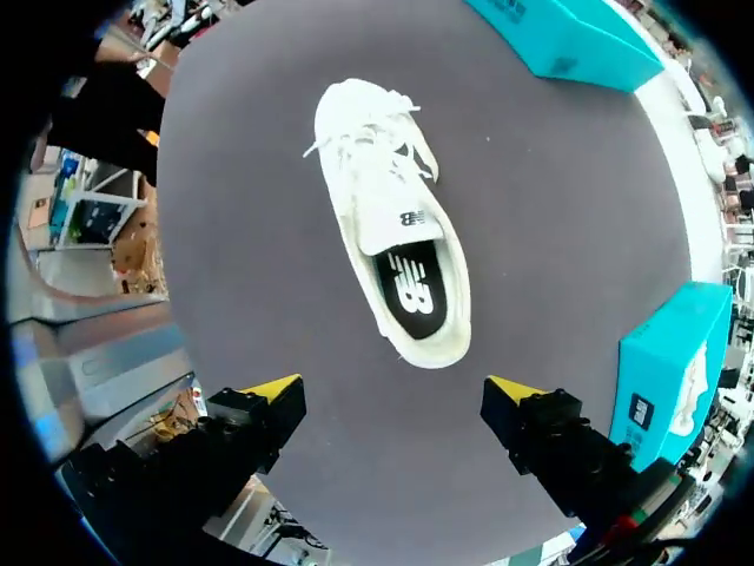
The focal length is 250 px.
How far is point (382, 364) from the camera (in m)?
0.27
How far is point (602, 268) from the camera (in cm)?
24.5
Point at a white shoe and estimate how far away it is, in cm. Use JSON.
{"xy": [404, 226], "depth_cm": 15.8}
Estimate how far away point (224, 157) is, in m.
0.25
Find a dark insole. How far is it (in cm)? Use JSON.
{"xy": [409, 274], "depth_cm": 22.7}
